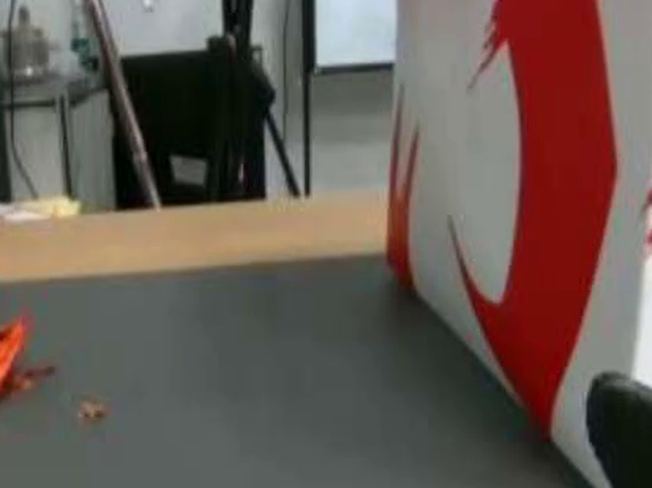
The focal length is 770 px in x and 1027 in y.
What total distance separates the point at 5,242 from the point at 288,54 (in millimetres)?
2083

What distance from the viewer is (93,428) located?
13.23 inches

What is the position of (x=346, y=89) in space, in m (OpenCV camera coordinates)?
(0.063, -0.414, 2.875)

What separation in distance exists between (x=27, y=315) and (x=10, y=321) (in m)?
0.012

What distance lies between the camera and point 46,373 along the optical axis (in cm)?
39.3

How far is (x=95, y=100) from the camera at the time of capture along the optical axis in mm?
2485

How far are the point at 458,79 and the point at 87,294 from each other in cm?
28.2

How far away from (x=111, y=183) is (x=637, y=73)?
2551 mm

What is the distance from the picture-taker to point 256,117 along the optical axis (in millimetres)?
2261

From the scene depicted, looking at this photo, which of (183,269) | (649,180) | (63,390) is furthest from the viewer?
(183,269)

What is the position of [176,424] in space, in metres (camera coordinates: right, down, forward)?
(-0.068, 0.062, 0.339)

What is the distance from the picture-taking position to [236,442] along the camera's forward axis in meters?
0.323

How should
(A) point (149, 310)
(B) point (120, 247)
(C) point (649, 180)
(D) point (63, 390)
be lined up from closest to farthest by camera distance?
(C) point (649, 180)
(D) point (63, 390)
(A) point (149, 310)
(B) point (120, 247)

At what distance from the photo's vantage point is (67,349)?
1.398ft

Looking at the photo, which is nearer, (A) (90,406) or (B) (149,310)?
(A) (90,406)

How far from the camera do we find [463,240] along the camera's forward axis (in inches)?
14.65

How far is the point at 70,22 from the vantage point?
2.721 m

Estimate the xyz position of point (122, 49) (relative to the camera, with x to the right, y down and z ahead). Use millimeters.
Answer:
(-746, -531, 2775)

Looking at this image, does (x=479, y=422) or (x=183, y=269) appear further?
(x=183, y=269)

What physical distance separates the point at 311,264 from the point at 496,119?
0.247 metres

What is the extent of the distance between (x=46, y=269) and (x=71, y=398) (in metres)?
0.243

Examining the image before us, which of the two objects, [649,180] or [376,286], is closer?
[649,180]

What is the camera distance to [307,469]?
0.304 m
